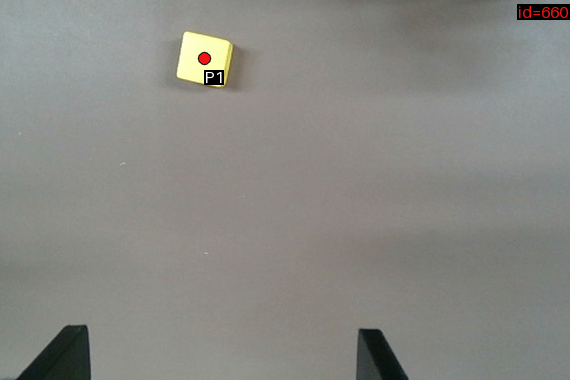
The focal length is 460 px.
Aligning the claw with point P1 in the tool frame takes 2 inches to the left and 6 inches up.
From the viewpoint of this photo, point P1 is 19 inches away.
